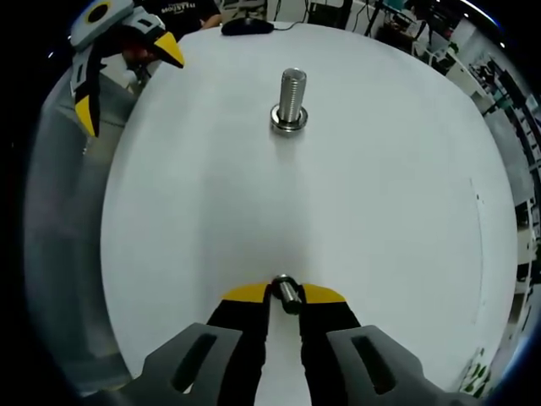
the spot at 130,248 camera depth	5in.
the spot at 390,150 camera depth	7in.
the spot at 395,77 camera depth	9in.
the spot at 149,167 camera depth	6in.
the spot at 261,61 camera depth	8in.
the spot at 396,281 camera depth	5in.
